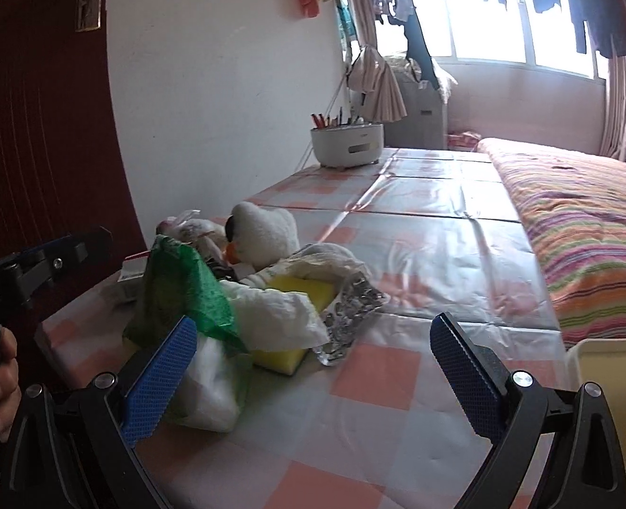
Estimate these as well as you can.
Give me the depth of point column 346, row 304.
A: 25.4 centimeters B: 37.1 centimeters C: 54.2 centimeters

A

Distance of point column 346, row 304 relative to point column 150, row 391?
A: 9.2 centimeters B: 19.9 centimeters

B

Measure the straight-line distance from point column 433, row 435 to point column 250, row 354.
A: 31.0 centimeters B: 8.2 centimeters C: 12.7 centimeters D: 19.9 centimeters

C

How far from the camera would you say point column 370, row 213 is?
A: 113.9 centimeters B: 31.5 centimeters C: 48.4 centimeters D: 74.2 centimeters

C

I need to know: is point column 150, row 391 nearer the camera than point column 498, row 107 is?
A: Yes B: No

A

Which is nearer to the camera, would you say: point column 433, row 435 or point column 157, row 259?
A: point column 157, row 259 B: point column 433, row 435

B

